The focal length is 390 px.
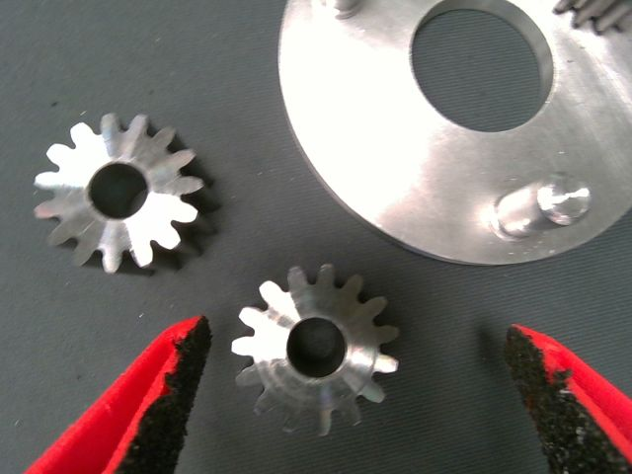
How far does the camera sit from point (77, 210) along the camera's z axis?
3.76 inches

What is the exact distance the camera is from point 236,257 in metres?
0.120

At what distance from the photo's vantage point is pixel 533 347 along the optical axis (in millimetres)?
84

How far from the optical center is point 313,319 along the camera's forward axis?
4.61 inches

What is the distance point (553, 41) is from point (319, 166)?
93 millimetres

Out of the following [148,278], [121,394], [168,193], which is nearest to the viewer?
[121,394]

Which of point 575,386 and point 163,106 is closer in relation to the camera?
point 575,386

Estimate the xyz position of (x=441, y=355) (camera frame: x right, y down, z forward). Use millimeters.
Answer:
(38, 36, 121)

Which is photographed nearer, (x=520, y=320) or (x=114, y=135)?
(x=114, y=135)

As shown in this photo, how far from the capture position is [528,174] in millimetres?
124

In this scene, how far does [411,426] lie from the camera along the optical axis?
11.7cm

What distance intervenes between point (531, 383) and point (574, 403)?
0.045ft

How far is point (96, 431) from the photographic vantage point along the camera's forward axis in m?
0.061

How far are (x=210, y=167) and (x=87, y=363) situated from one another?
7.0 centimetres

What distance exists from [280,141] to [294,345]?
0.213ft

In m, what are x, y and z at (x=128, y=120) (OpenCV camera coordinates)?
(-0.063, -0.039, 0.124)

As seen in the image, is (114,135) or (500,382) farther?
(500,382)

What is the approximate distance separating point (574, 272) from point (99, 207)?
5.77 inches

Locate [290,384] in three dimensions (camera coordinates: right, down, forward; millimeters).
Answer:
(-8, 36, 97)

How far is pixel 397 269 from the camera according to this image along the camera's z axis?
0.123 meters

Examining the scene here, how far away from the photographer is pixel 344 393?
97 mm

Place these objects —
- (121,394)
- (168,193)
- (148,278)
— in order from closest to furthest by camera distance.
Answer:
1. (121,394)
2. (168,193)
3. (148,278)

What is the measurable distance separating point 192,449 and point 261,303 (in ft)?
0.154
